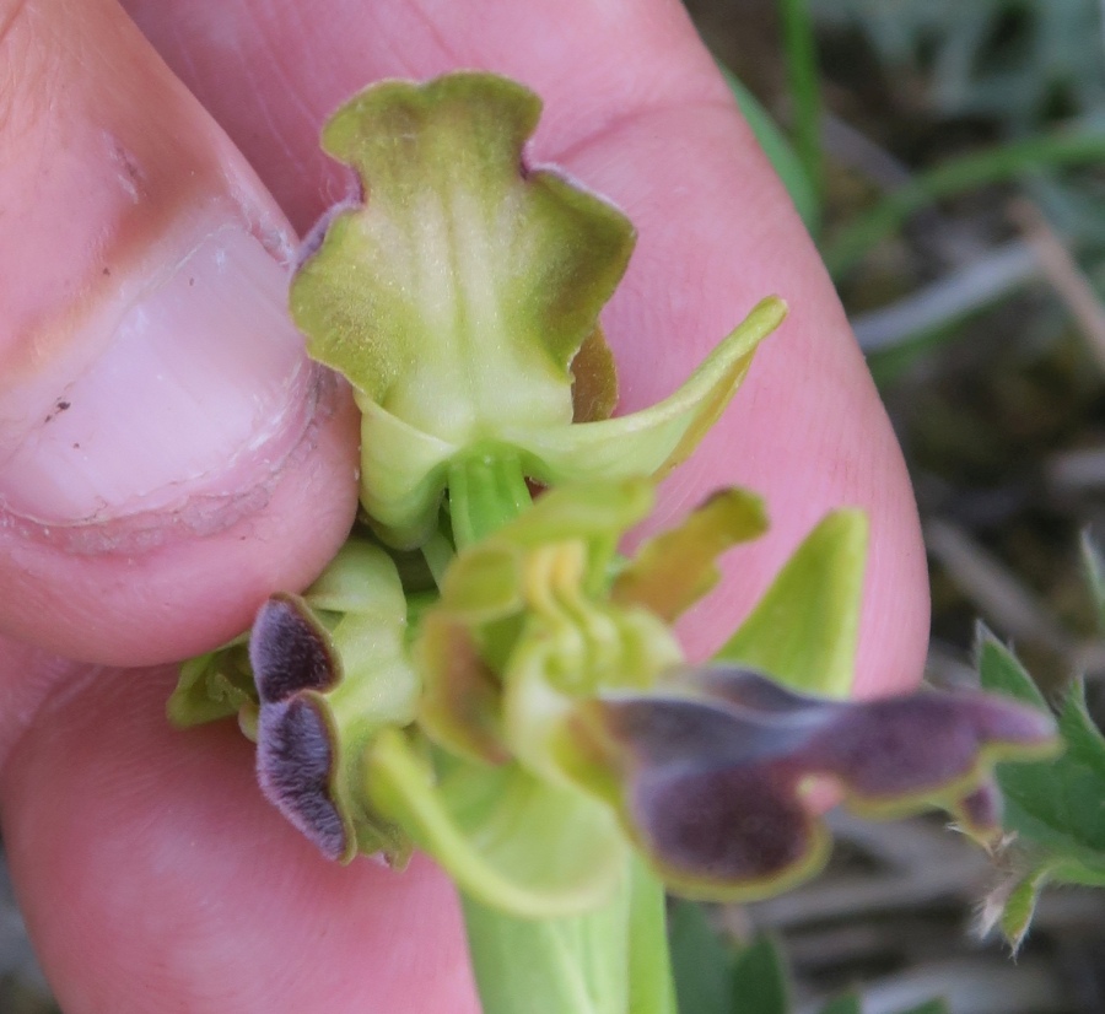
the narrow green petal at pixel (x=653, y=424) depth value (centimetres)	8.2
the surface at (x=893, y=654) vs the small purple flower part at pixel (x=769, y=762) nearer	small purple flower part at pixel (x=769, y=762)
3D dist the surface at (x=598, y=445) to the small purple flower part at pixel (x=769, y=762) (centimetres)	1.8
